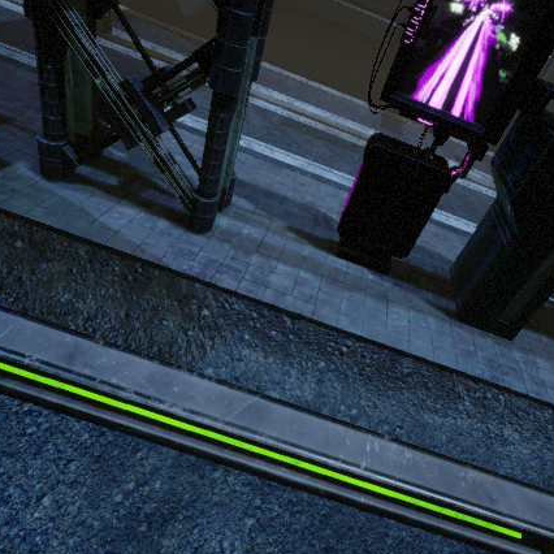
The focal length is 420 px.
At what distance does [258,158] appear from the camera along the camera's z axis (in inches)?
415

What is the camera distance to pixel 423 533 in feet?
17.5

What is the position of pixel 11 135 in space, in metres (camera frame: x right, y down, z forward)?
(-4.83, -2.58, 8.30)

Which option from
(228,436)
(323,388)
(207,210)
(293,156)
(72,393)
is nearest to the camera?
(228,436)

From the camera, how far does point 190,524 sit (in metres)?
4.87

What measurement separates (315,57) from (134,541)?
715 inches

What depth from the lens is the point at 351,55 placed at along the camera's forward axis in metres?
17.4

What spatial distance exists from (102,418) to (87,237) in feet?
8.96

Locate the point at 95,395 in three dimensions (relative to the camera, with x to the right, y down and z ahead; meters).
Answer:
(-2.31, 1.55, 5.61)

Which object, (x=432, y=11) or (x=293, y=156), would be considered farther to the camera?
(x=293, y=156)

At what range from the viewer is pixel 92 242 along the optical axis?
663 cm

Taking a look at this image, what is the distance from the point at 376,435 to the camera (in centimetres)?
552

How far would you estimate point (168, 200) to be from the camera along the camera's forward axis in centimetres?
799

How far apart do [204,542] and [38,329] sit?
3317mm

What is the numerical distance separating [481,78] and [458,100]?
0.41 metres

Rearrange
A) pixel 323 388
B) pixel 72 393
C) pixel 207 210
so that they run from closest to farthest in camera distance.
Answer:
pixel 72 393 → pixel 323 388 → pixel 207 210

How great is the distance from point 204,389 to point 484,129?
5.64 metres

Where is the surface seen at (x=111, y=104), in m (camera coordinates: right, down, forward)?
(-2.40, -2.53, 6.50)

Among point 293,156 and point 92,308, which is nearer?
point 92,308

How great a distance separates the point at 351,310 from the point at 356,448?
7.59ft

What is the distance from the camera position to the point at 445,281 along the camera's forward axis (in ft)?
27.4

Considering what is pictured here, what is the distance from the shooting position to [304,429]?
533 cm

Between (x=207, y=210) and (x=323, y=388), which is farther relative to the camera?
(x=207, y=210)
